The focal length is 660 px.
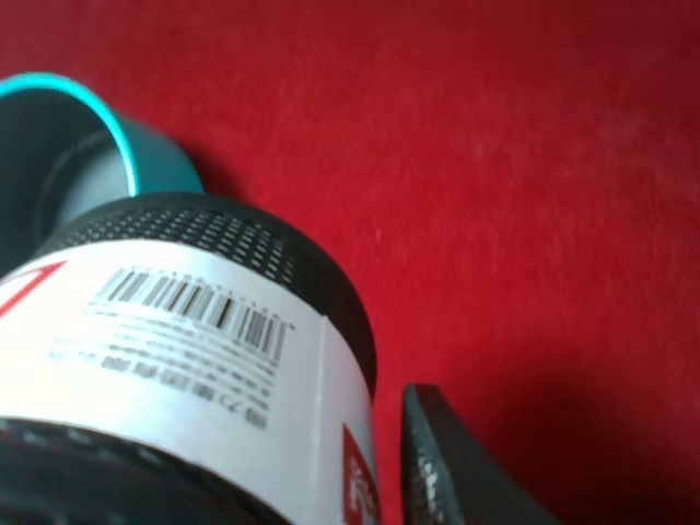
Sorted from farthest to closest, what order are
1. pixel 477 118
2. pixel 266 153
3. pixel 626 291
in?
pixel 266 153, pixel 477 118, pixel 626 291

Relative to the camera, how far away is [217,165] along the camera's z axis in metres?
0.320

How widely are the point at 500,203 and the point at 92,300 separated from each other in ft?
0.705

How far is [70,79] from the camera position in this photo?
13.74 inches

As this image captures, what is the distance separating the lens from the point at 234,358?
0.087 m

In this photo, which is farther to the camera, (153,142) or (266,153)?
(266,153)

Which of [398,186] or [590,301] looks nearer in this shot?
[590,301]

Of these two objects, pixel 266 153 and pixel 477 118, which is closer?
pixel 477 118

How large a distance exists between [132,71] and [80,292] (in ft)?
0.912

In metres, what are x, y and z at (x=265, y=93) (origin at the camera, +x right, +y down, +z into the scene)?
(-0.041, -0.080, 0.314)

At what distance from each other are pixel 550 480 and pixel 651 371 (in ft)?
0.190

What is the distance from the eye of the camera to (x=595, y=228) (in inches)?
10.47

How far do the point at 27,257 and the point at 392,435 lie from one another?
7.93 inches

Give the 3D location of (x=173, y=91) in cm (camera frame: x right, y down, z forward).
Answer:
(-8.8, -8.4, 33.0)

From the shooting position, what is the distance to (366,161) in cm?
29.7

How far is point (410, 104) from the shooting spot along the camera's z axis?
11.52 inches

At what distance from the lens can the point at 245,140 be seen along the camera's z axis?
12.44 inches

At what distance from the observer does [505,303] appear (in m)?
0.274

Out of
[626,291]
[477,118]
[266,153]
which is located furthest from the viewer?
[266,153]

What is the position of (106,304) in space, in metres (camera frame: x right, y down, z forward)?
(-0.032, 0.005, 0.087)

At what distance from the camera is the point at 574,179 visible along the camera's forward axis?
270 mm

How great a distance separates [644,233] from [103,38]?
27.5 cm
